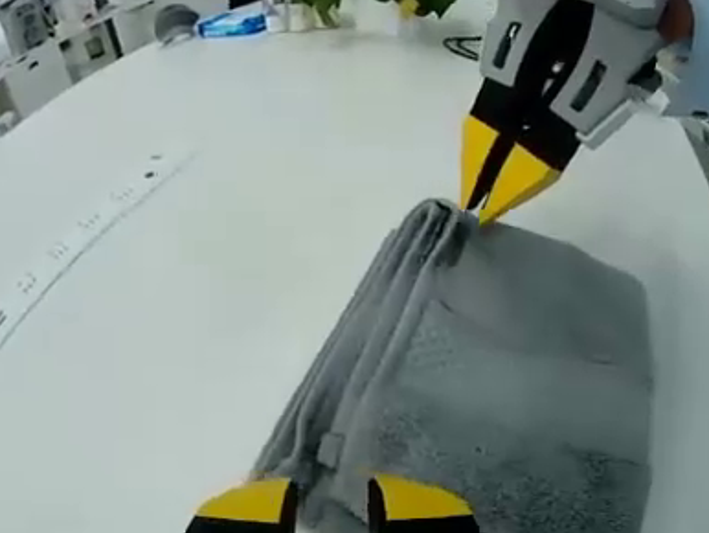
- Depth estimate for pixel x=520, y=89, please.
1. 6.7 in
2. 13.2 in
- 1
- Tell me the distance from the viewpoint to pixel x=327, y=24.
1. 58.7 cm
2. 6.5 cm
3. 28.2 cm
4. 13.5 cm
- 1
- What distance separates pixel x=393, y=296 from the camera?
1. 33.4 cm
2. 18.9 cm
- 2
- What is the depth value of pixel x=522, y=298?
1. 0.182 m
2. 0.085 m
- 1
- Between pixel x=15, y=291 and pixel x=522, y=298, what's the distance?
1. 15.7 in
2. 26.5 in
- 1
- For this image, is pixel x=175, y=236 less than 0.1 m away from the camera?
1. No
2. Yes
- 1
